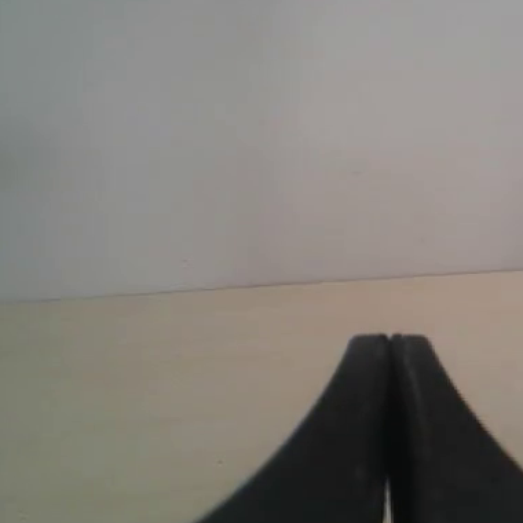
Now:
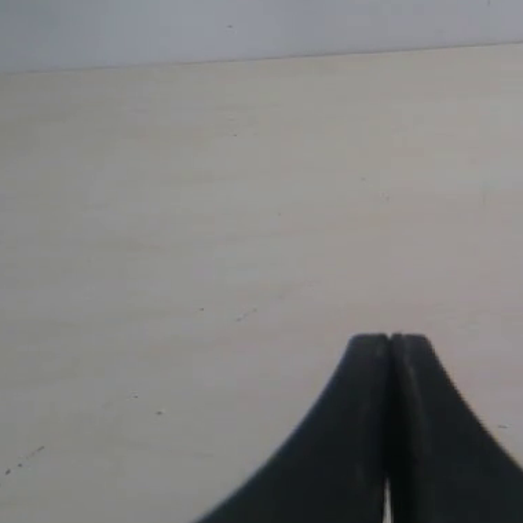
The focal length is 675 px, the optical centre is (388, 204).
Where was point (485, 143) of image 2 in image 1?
hidden
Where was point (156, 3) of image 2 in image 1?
[116, 239]
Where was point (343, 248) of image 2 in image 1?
hidden
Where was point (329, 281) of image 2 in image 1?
out of view
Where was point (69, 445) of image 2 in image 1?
out of view
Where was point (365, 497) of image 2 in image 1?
on the gripper
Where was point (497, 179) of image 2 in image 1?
hidden
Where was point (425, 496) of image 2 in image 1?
on the gripper
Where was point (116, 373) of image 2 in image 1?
out of view
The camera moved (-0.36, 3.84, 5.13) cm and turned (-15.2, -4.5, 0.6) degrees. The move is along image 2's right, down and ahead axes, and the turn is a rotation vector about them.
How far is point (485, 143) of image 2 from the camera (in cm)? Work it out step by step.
Match in image 1: hidden, so can't triangulate
Depth ≈ 51.1 cm
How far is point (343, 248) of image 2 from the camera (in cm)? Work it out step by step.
Match in image 1: hidden, so can't triangulate
Depth ≈ 41.1 cm
